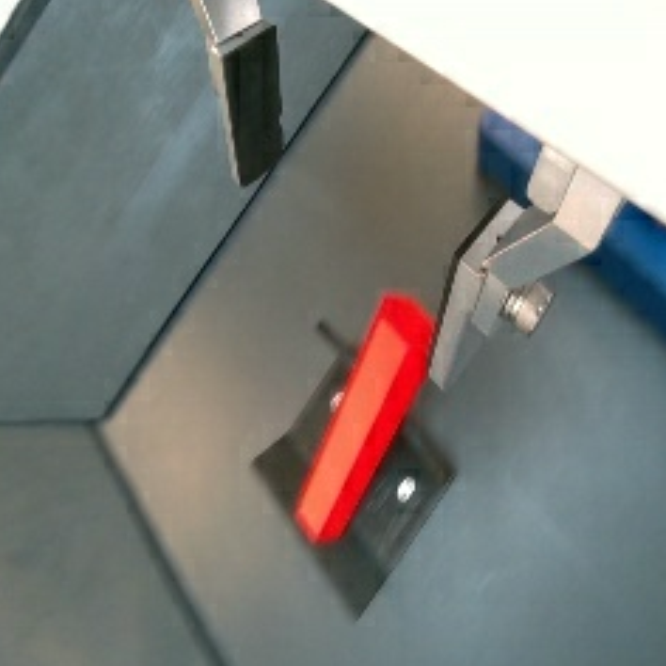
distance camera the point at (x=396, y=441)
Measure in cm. Depth: 35.2 centimetres.
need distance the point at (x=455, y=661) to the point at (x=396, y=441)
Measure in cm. About 12.6 centimetres, straight-line.
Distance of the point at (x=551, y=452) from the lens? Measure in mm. The depth is 326 millimetres.
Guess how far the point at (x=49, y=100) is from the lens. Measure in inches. Roughly 14.4 inches.
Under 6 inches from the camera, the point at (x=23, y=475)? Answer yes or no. no
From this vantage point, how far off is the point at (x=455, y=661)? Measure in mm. It's roughly 322 millimetres from the lens.
